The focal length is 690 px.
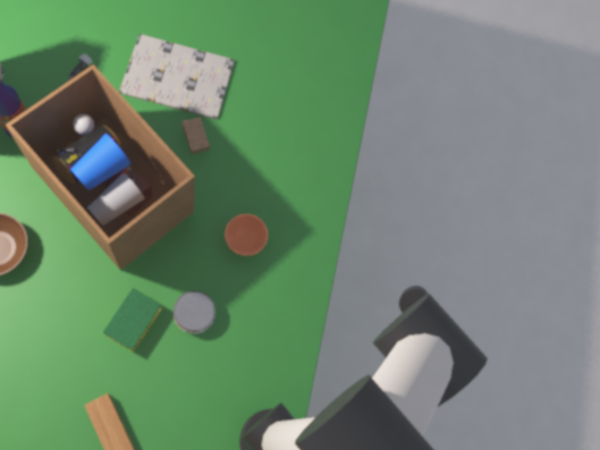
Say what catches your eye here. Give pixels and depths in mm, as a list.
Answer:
- block (110, 429): 1308 mm
- bowl (246, 235): 1482 mm
- bottle (1, 99): 1314 mm
- can (194, 312): 1388 mm

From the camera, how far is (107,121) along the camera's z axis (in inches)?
59.34

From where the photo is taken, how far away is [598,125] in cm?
267.8

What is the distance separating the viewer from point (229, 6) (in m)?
1.640

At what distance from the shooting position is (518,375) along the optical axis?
7.706ft

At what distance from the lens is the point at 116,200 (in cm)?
132.8

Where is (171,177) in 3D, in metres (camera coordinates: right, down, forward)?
(-0.263, -0.098, 1.399)

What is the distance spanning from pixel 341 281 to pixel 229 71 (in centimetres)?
99.1

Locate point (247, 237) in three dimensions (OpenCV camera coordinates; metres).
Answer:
(-0.113, 0.027, 1.481)

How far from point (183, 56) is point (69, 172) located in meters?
0.425

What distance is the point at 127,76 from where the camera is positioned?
60.56 inches

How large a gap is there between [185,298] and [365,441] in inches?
33.84

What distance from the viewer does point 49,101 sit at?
1.282m

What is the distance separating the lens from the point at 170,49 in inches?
61.95
